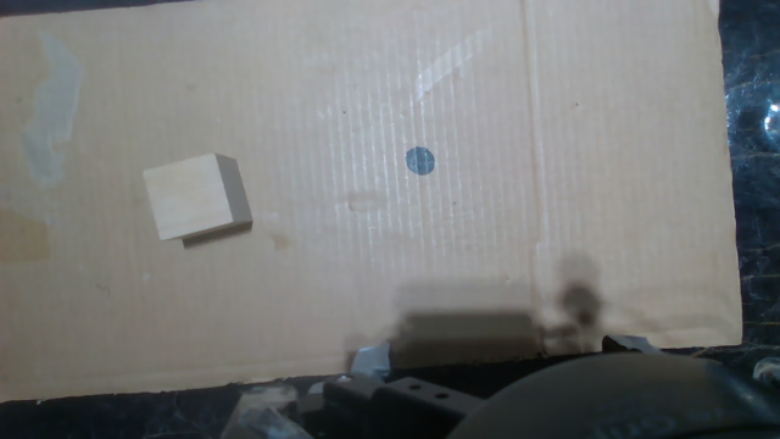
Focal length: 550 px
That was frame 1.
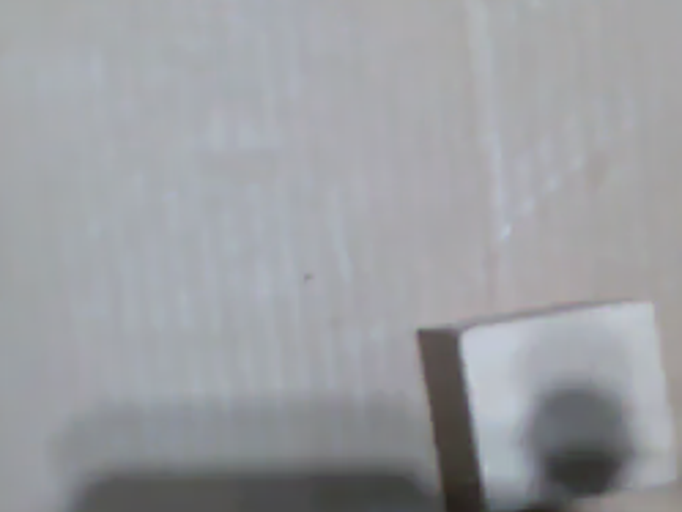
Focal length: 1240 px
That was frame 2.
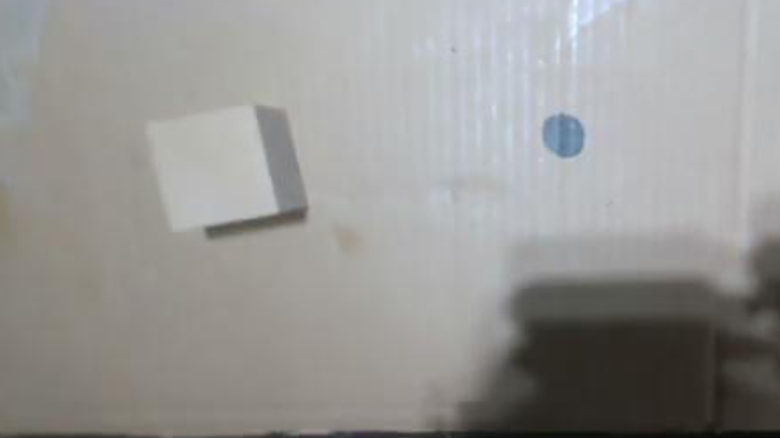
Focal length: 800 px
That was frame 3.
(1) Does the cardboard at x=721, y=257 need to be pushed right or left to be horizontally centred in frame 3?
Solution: left
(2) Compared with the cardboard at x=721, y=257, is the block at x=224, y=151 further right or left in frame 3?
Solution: left
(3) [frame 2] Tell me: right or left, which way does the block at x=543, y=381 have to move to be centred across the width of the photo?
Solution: left
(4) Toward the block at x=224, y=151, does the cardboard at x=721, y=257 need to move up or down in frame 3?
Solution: up
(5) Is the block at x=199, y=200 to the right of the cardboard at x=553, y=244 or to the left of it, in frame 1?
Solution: left
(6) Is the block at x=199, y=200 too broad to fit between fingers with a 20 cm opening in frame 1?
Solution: No
